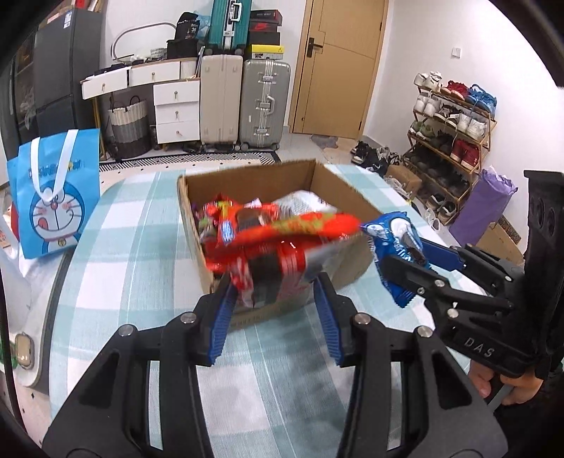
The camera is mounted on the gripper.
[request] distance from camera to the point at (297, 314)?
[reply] 270 mm
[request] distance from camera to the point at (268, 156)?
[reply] 1773 mm
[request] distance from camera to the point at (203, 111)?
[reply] 1506 mm
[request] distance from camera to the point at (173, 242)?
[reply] 337 mm
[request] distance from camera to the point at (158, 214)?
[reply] 382 mm
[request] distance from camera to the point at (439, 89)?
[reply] 1121 mm
